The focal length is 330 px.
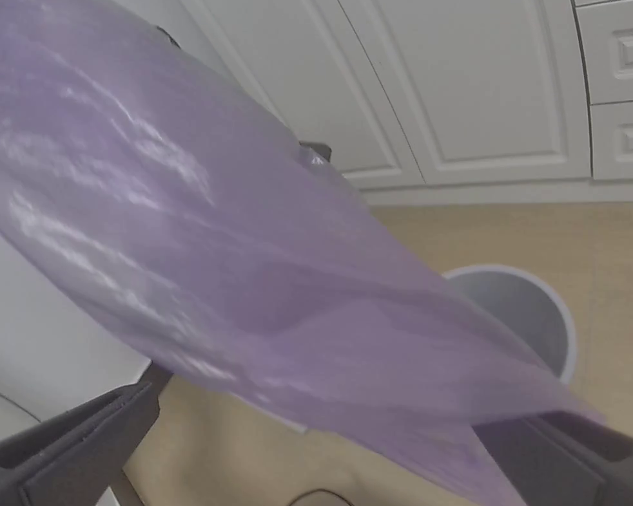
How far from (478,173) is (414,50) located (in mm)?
327

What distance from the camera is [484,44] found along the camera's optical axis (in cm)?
49.2

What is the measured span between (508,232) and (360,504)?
647 millimetres

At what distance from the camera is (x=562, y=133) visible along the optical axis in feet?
1.795

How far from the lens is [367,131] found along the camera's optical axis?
2.609 feet

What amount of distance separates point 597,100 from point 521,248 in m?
0.345

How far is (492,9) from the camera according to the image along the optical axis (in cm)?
43.4

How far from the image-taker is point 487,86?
0.555m

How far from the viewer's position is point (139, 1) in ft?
2.096

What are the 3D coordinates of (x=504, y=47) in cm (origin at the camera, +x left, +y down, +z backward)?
(-33.7, -35.4, -47.8)

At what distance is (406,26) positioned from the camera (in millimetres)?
531

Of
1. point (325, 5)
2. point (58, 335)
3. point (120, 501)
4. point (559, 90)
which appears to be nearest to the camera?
point (559, 90)

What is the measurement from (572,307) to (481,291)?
26.0cm

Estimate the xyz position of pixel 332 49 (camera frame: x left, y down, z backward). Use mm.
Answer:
(-39, -438, -643)

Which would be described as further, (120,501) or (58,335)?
(58,335)

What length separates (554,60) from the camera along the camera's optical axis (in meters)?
0.448

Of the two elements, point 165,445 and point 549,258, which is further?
point 165,445

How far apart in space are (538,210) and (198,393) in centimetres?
101.1

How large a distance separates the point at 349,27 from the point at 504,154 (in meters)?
0.428

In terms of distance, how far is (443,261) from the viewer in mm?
777

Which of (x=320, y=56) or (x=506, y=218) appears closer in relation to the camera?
(x=320, y=56)

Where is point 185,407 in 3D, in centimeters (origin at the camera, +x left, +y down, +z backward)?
(36.8, 44.5, -87.3)

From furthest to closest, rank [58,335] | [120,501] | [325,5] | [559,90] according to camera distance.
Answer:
1. [58,335]
2. [120,501]
3. [325,5]
4. [559,90]
